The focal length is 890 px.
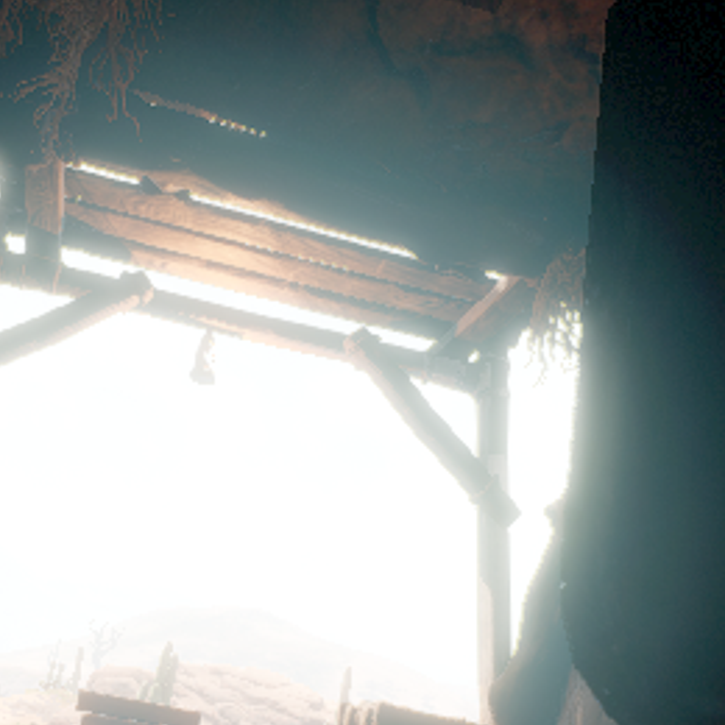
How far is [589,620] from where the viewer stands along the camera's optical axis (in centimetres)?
79

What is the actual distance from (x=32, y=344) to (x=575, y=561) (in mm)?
7024

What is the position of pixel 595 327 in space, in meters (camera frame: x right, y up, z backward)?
(0.21, 0.02, -0.92)

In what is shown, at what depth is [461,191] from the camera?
6226mm

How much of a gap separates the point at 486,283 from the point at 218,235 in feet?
7.20

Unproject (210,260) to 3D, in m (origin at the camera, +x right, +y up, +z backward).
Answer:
(-1.35, 0.85, -7.87)

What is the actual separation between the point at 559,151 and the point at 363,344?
2.84 metres

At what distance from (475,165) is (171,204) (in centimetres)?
241

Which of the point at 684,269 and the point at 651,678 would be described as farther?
the point at 684,269

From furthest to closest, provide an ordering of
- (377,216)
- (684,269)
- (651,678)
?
(377,216)
(684,269)
(651,678)

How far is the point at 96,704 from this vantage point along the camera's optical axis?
764 centimetres

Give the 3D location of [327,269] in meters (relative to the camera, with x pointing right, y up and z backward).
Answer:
(-0.34, 0.73, -7.76)

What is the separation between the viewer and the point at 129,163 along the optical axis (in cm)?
573

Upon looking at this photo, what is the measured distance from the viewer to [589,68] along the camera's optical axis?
17.2 feet

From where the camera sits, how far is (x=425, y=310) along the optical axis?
821 centimetres

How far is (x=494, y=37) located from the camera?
201 inches

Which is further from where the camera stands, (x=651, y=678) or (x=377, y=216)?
(x=377, y=216)

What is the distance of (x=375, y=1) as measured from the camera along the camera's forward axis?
488cm

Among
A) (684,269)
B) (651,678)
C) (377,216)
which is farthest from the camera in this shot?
(377,216)

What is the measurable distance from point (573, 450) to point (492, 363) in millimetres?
7907

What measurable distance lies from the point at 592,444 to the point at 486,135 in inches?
198

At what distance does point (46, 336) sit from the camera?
725 cm

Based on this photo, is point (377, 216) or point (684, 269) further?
point (377, 216)
